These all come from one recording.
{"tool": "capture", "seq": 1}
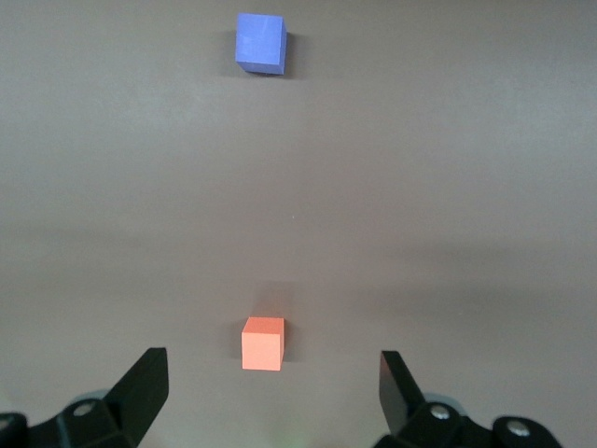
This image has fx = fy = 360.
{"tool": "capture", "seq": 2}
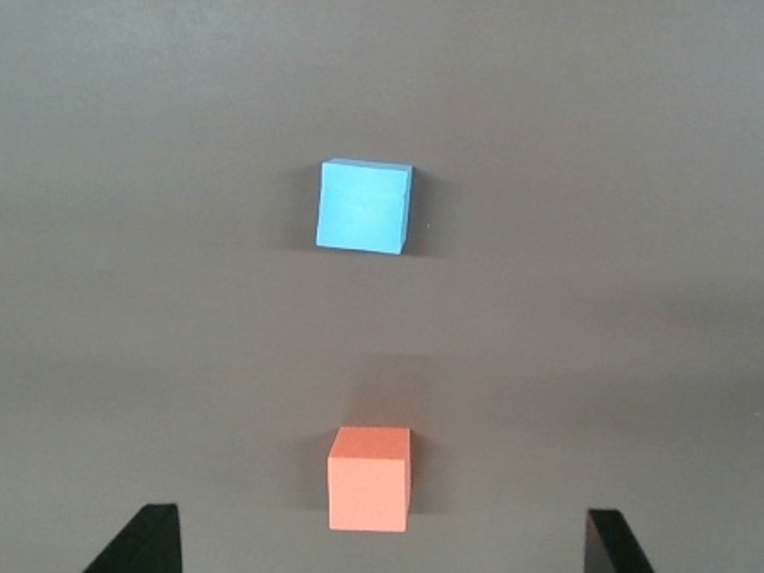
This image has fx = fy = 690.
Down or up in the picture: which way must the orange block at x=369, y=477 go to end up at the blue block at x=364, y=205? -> Up.
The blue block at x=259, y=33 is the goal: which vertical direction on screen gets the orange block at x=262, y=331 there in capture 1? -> Up.
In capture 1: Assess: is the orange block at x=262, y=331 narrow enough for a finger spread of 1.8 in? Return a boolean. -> False
